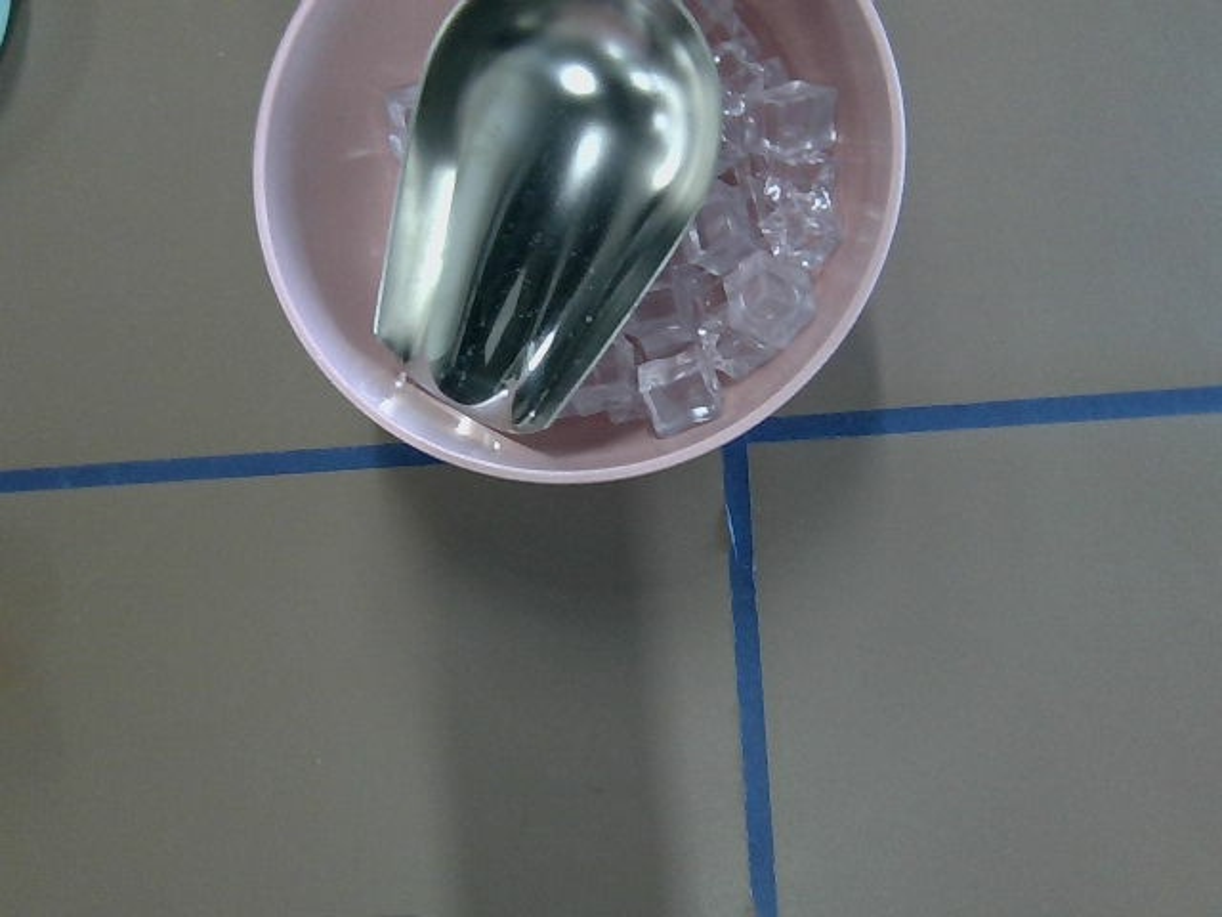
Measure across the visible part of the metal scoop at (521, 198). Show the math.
Actual span ≈ 9.2 cm
Endpoints: (404, 171), (679, 236)
Apparent span = √((679 - 404)² + (236 - 171)²) = 283 px
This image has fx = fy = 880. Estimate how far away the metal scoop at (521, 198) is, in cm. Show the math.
Depth = focal length · actual span / apparent span = 880 · 9.2 / 283 = 28.6 cm
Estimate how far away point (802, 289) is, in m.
0.302
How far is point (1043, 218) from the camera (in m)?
0.342
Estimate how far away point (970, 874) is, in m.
0.332
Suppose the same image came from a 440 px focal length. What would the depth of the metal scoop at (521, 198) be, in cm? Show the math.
Depth = focal length · actual span / apparent span = 440 · 9.2 / 283 = 14.3 cm
